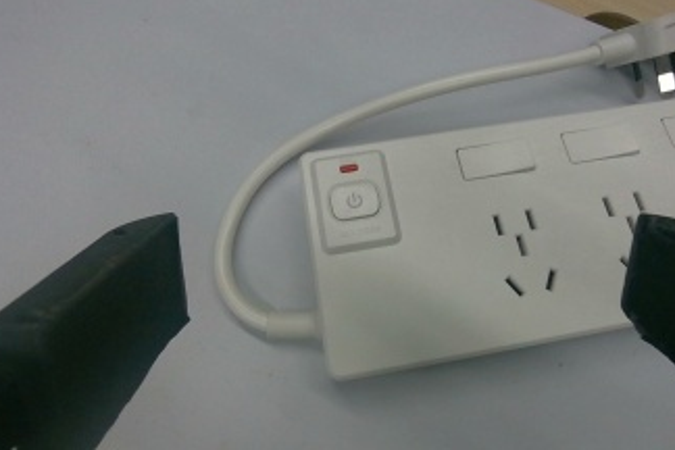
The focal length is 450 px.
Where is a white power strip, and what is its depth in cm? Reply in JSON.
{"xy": [471, 221], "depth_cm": 16.9}
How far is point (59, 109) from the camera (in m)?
0.21
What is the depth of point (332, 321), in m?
0.16
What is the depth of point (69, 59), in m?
0.22
